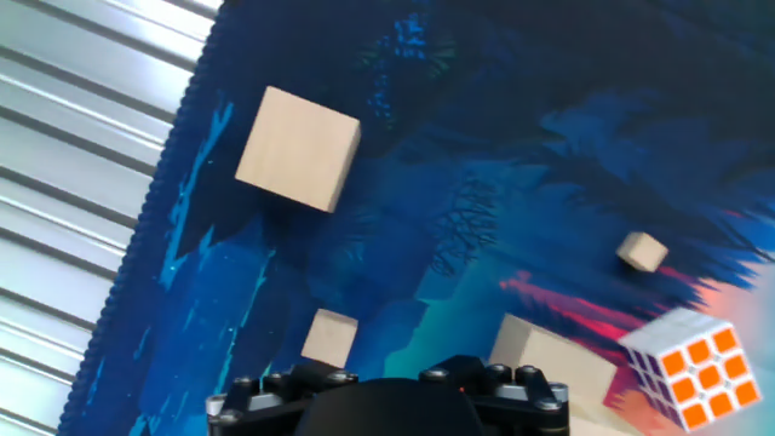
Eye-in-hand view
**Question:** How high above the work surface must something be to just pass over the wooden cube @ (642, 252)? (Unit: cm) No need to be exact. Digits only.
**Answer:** 2

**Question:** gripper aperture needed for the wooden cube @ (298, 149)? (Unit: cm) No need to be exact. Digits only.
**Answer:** 6

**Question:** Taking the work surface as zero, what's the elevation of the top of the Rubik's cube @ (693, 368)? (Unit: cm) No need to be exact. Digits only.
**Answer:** 6

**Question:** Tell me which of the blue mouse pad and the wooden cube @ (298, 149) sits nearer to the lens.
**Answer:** wooden cube

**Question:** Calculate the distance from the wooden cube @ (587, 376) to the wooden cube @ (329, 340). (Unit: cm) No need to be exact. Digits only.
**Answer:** 17

